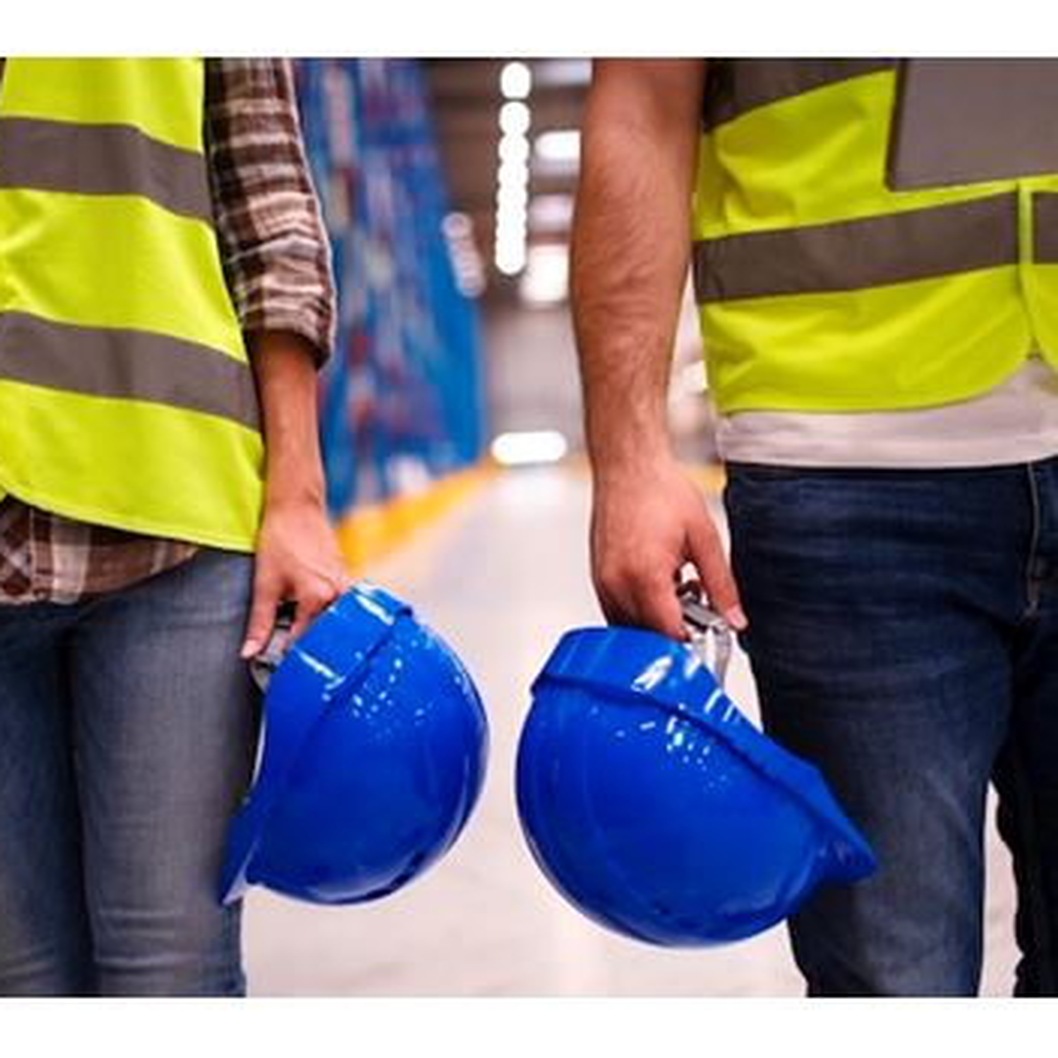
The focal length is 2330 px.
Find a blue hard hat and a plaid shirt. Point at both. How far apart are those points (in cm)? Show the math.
Blue hard hat: at (668, 798), depth: about 168.0 cm
Plaid shirt: at (253, 284), depth: about 196.0 cm
Difference in the image plane: about 50.6 cm
Depth difference = 196.0 - 168.0 = 28.0 cm
Total distance = sqrt(difference in the image plane^2 + depth difference^2) = sqrt(50.6^2 + 28.0^2) = 57.8 cm
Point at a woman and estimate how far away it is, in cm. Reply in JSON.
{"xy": [61, 476], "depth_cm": 185.4}
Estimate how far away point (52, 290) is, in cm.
187.3
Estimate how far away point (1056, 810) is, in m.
1.986
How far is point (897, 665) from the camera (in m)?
1.888
